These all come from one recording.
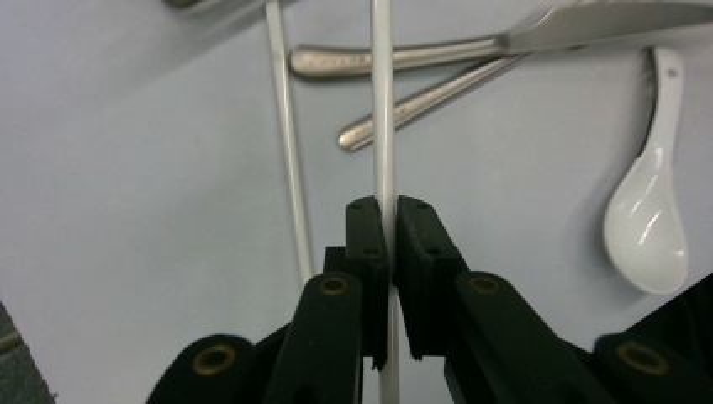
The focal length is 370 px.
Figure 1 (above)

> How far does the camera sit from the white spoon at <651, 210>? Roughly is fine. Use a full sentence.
From the lens, the white spoon at <651, 210> is about 0.18 meters away.
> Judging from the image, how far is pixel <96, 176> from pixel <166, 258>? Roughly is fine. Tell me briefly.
The 3D distance between pixel <96, 176> and pixel <166, 258> comes to 0.05 meters.
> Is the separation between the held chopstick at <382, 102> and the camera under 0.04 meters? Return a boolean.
False
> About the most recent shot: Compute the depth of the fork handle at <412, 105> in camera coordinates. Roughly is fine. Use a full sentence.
The image puts the fork handle at <412, 105> at a depth of 0.19 meters.
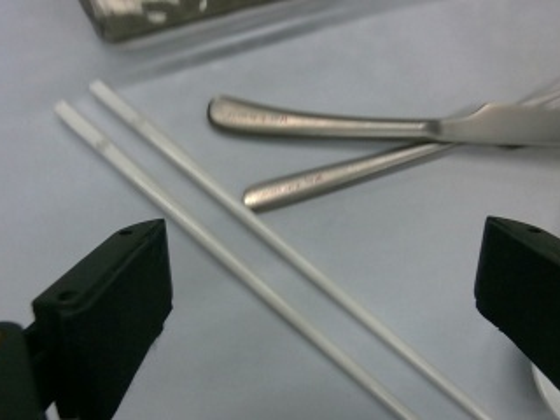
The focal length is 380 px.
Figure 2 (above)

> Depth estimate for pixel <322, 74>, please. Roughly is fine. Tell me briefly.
The z-distance from the camera to pixel <322, 74> is 0.20 meters.
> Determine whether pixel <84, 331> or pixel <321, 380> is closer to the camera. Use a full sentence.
In the comparison between pixel <84, 331> and pixel <321, 380>, the closer to the camera is pixel <84, 331>.
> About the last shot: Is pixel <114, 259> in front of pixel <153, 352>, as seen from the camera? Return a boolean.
True
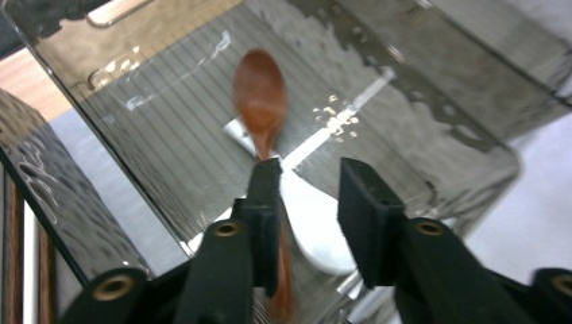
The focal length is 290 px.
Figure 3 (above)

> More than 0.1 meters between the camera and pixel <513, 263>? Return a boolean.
True
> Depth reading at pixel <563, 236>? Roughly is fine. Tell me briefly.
Measured from the camera, pixel <563, 236> is 0.21 meters away.
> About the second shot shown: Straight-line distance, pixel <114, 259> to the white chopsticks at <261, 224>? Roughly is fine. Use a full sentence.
A straight line from pixel <114, 259> to the white chopsticks at <261, 224> would be 0.10 meters long.
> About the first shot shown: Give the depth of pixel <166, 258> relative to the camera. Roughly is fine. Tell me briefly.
Measured from the camera, pixel <166, 258> is 0.18 meters away.
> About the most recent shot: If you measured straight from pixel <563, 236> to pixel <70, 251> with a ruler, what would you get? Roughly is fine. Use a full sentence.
Measured in 3D, the distance from pixel <563, 236> to pixel <70, 251> is 0.31 meters.
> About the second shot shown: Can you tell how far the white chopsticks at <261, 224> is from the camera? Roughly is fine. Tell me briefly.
The depth at the white chopsticks at <261, 224> is 0.18 meters.
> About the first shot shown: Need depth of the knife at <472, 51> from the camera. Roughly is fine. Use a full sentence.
The distance from the camera to the knife at <472, 51> is 0.19 meters.
